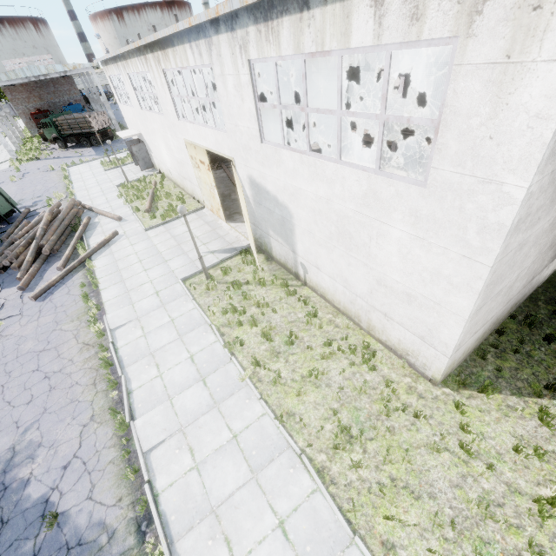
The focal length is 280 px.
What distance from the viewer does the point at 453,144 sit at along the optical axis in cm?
427

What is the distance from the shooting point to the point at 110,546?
18.3 feet

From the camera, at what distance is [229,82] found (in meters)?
8.63

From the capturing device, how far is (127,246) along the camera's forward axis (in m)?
14.9

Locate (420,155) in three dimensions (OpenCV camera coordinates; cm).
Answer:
(867, -750, 1697)

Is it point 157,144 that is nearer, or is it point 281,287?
point 281,287

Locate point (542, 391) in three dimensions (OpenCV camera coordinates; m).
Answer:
(6.42, 2.75, 6.75)

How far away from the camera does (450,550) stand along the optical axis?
495 cm

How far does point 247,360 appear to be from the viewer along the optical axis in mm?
8516

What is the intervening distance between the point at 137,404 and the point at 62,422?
2072 mm

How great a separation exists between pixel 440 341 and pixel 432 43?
5559 mm

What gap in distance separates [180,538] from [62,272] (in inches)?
495

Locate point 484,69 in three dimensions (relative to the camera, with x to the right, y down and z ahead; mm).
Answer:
(2656, -2678, 3578)

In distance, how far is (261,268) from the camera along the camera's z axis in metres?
11.6

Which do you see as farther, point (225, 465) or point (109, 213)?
point (109, 213)

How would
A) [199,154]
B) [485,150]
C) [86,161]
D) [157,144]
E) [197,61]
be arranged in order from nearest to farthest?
[485,150]
[197,61]
[199,154]
[157,144]
[86,161]

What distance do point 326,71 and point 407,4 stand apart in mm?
25548

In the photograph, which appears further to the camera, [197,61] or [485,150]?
[197,61]

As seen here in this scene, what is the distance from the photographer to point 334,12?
486cm

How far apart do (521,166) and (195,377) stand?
856 cm

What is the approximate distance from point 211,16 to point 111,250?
11725mm

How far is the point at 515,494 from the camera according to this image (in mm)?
5398

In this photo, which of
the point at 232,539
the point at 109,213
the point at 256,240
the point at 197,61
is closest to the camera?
the point at 232,539
